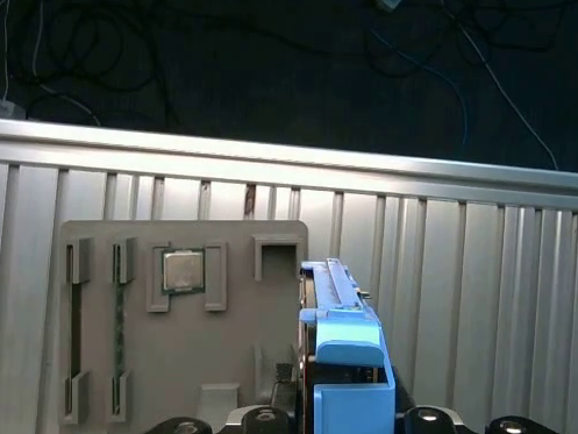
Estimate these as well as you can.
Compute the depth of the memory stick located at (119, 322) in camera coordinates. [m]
0.393
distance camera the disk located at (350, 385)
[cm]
11.8
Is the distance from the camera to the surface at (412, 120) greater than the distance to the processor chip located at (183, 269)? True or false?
true
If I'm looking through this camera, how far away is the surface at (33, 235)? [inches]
15.7
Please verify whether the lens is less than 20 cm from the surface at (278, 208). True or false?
false
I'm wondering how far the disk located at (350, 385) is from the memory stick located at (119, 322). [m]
0.320
